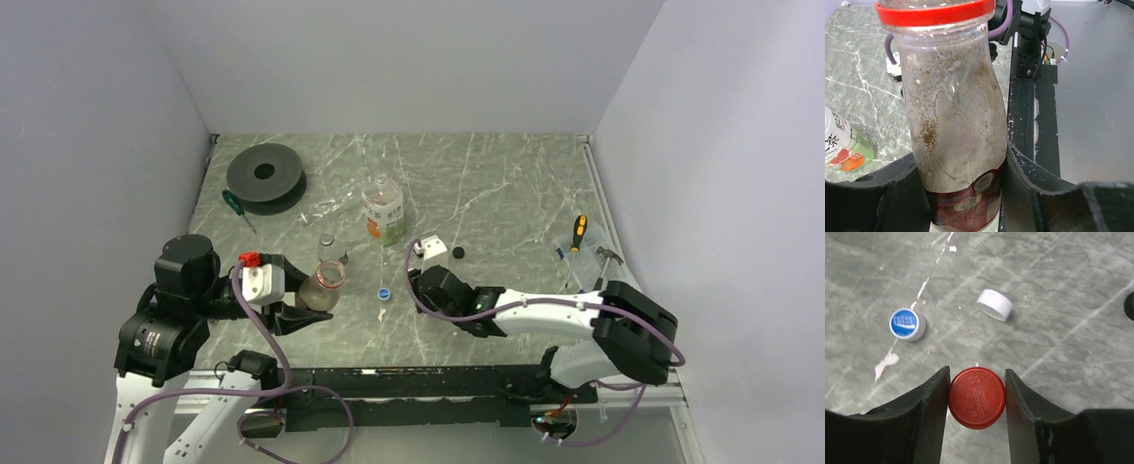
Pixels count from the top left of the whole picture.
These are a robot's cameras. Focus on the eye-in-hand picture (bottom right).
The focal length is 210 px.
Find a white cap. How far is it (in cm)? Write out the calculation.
Position in the image: (995, 304)
Edges: (979, 296), (1010, 313)
Span in pixels = sqrt((1010 - 979)^2 + (313 - 296)^2) = 35 px
Physical span: about 3.0 cm
Distance = focal length * physical span / span in pixels = 210 * 3.0 / 35 = 18.0 cm
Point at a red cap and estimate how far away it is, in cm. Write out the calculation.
Position in the image: (976, 398)
Edges: (977, 366), (977, 429)
Span in pixels = 429 - 366 = 63 px
Physical span: about 4.0 cm
Distance = focal length * physical span / span in pixels = 210 * 4.0 / 63 = 13.3 cm
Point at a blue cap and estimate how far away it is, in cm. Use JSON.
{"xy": [907, 323], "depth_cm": 19.2}
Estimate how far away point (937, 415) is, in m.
0.102
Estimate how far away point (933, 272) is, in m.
0.209
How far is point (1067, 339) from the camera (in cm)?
19.5
